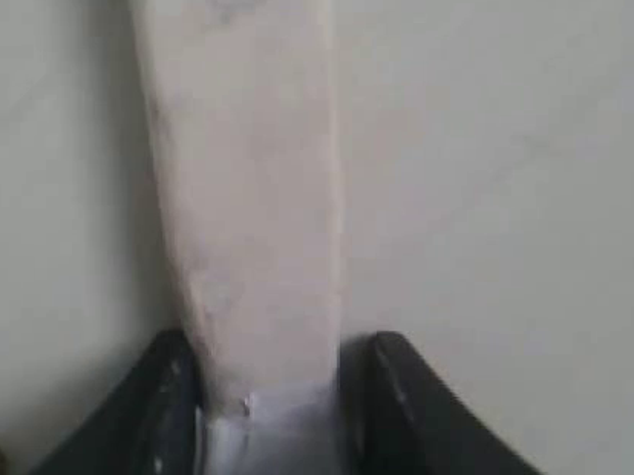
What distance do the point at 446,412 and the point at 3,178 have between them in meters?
0.073

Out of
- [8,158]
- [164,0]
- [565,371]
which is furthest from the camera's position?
[565,371]

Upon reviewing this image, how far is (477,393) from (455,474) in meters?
0.062

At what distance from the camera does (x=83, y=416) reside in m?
0.130

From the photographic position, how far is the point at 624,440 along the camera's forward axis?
0.465 feet

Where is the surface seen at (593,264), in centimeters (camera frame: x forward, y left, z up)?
(12.9, -4.5, -0.4)

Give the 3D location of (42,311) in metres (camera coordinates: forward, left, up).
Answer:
(0.122, 0.045, -0.012)

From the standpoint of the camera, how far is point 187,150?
9.2 cm

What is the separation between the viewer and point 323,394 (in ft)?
0.320

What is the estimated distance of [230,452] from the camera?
0.084 metres

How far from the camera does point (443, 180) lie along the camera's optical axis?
0.394ft

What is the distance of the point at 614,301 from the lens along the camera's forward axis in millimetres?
132

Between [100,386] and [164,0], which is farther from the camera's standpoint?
[100,386]

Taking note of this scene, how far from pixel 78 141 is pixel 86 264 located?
2.0 cm

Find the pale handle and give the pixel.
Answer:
[241, 117]

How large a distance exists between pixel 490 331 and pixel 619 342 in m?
0.023

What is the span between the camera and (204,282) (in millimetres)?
99

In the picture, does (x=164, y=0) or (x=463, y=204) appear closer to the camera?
(x=164, y=0)
